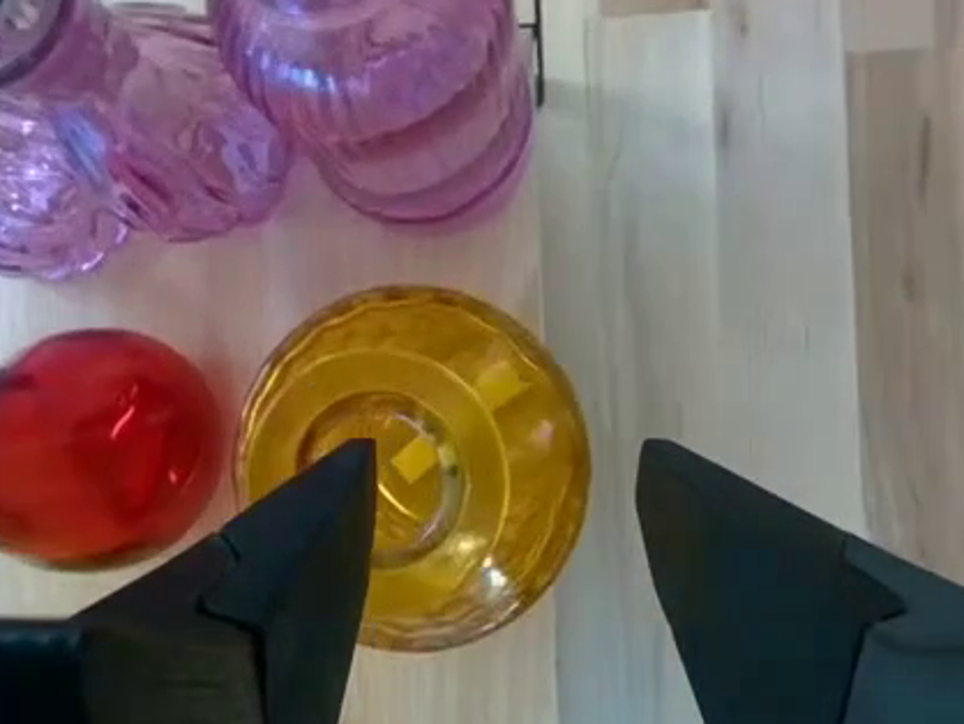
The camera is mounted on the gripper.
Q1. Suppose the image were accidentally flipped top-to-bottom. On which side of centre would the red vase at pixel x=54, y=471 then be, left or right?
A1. Left.

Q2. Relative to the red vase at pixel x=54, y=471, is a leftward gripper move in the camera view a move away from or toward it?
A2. Toward.

